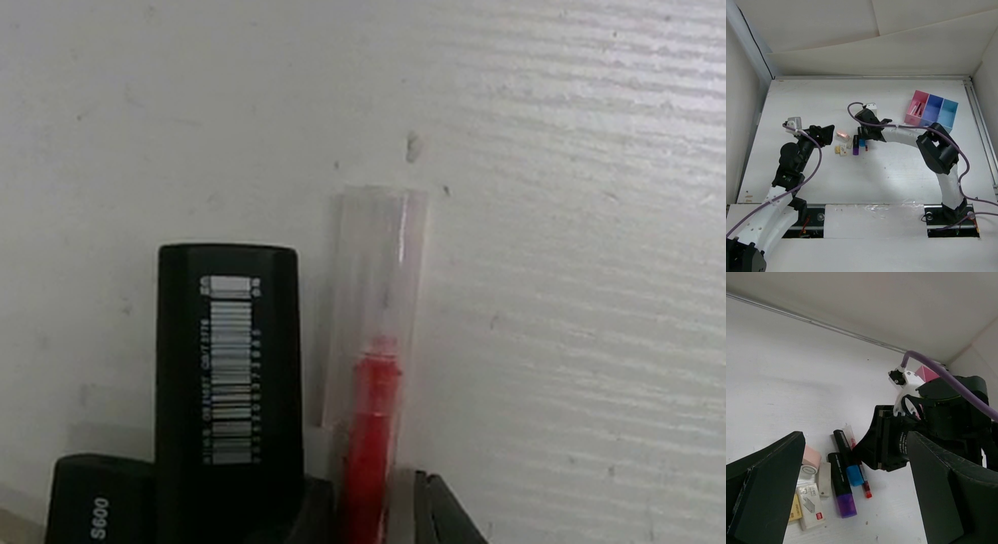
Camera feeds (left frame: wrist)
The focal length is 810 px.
The remaining forward travel before the fingers are even with the red pen seen at (364, 404) is 0.4 inches.
